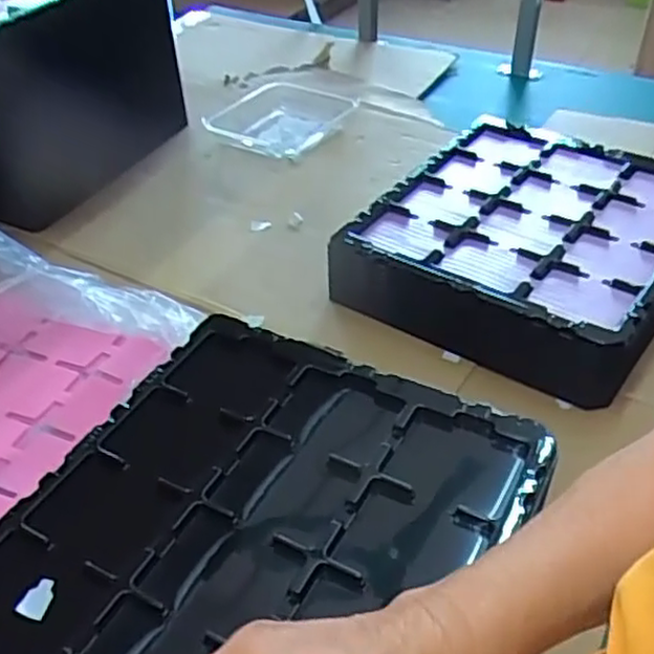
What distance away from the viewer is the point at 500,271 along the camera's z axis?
31.10 inches

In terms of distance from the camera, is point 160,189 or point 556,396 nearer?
point 556,396

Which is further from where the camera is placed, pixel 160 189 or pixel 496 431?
pixel 160 189

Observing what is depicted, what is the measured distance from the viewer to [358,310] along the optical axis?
0.868 metres

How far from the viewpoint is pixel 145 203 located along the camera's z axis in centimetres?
104.4

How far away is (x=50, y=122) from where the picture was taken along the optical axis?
1.010 m

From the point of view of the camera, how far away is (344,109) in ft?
4.068

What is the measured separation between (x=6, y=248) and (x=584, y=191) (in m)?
0.685

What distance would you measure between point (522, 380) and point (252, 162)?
58.2 centimetres

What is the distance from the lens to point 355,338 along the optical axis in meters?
0.836

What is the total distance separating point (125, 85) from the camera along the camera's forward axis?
1077 millimetres

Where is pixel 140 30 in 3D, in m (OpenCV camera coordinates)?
(-0.268, -0.427, 1.057)

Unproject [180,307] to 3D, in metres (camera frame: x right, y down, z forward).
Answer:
(-0.163, -0.021, 0.806)

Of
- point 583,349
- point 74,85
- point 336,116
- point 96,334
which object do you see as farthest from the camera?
point 336,116

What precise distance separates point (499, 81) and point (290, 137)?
1.410ft

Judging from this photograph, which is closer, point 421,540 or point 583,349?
point 421,540

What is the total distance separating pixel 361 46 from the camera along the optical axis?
4.757 feet

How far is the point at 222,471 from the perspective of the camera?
0.567 meters

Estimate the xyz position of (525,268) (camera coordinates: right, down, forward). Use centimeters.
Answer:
(21.4, -6.3, 79.2)

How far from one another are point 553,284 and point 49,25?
0.698 m

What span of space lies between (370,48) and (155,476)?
1131 millimetres

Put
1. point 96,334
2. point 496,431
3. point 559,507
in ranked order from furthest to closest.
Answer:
point 96,334
point 496,431
point 559,507

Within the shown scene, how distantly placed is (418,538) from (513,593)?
0.325m
